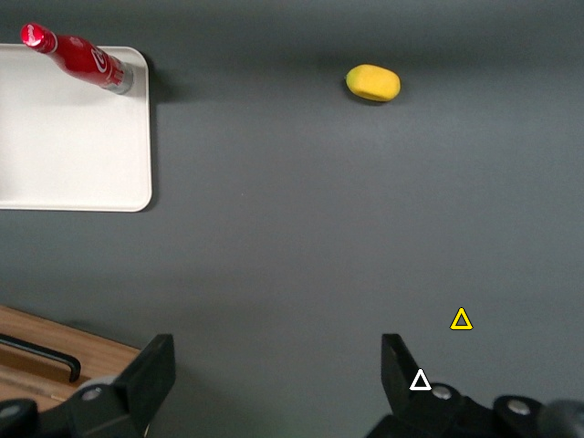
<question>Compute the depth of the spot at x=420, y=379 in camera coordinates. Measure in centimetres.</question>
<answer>10 cm</answer>
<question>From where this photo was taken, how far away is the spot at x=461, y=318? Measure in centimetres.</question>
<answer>64 cm</answer>
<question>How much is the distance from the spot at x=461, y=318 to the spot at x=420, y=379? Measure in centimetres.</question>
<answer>61 cm</answer>
